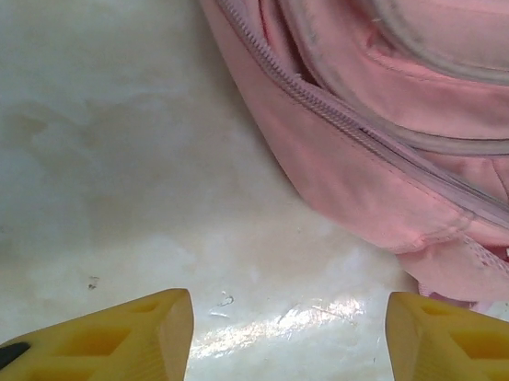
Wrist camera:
Input: Is a leftward sweep from the image centre the one that risks meeting the bag near (412, 84)?
Output: no
Input: If this photo were rotated 90 degrees counterclockwise, would the pink strap near (463, 271) end up nearer the top or bottom?
Output: top
